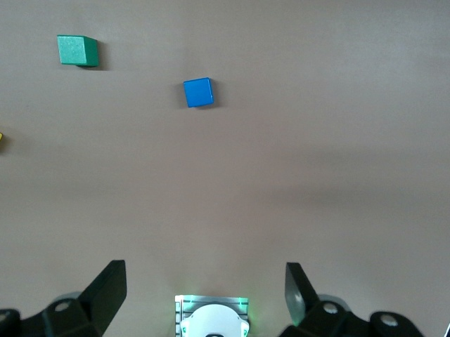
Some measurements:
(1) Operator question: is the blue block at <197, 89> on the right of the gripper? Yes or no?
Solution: no
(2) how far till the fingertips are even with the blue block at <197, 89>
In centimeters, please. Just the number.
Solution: 37.4
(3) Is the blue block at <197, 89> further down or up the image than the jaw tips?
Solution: up
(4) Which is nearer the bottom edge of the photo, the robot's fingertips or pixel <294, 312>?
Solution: pixel <294, 312>
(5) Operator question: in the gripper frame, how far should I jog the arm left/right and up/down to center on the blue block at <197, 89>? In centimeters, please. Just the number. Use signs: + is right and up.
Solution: -4.0, 17.0
